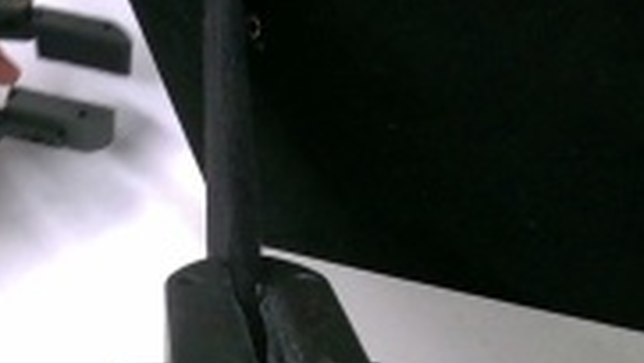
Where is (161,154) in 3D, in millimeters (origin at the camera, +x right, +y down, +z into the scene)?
(-66, -11, 313)

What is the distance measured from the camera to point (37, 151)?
0.351 metres

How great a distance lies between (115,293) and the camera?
28.4cm

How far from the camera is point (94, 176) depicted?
32.5 centimetres

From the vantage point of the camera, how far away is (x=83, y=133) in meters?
0.284

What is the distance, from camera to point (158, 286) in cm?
27.7

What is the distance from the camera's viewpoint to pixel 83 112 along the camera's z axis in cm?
28.4

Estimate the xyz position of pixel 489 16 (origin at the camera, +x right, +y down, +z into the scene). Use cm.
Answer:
(1.8, -1.8, 9.5)

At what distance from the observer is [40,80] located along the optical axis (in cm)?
37.6

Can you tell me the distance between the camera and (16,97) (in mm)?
278

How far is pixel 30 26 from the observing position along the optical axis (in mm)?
302

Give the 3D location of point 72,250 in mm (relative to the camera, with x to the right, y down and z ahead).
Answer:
(-102, 28, 306)
